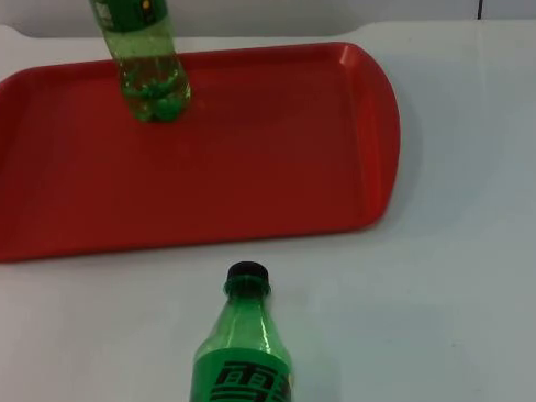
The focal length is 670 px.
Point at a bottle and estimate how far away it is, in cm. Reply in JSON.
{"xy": [241, 388], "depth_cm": 37.5}
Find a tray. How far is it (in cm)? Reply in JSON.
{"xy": [285, 144], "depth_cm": 59.7}
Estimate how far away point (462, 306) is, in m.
0.48
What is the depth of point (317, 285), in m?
0.50
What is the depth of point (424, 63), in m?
0.67
